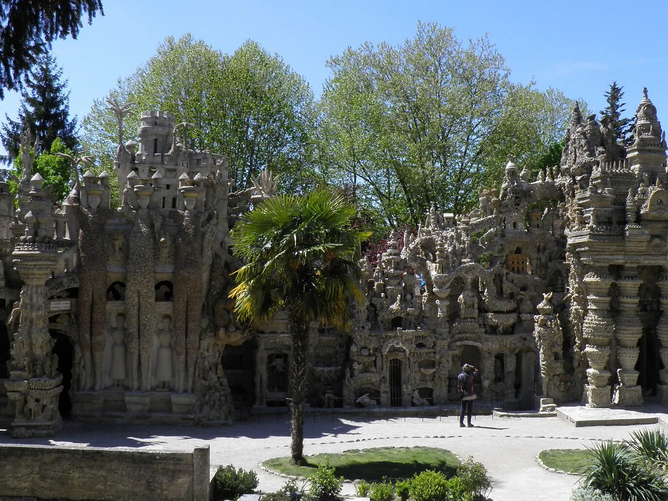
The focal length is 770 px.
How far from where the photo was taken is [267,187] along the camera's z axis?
2604 cm

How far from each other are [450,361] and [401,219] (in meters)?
18.0

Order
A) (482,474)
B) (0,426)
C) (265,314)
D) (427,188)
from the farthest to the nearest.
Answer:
1. (427,188)
2. (0,426)
3. (265,314)
4. (482,474)

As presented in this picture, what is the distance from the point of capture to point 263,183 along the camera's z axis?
26113 mm

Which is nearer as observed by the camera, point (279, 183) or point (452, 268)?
point (452, 268)

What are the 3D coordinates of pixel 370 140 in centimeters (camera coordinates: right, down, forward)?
(194, -582, 4031)

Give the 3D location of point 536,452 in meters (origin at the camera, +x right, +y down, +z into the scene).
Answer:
(4.87, 4.83, 18.69)

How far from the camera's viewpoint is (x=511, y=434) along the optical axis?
20.7 metres

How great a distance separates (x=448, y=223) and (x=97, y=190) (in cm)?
1159

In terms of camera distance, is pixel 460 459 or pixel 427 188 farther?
pixel 427 188

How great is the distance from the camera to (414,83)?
39840mm

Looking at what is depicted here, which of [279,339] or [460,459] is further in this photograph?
[279,339]

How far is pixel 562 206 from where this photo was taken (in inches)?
1001

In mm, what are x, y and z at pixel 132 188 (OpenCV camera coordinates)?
(-6007, -1857, 22779)

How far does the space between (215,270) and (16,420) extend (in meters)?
6.71

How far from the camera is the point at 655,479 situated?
1439 centimetres

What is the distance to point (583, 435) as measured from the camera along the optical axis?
2028 cm

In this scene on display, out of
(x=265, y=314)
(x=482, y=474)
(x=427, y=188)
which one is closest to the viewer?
(x=482, y=474)

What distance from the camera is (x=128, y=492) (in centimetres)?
1351

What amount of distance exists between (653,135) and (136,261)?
51.3ft

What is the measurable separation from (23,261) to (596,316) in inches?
628

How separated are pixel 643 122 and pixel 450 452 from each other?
11.4 m

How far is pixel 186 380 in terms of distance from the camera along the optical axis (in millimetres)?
22577
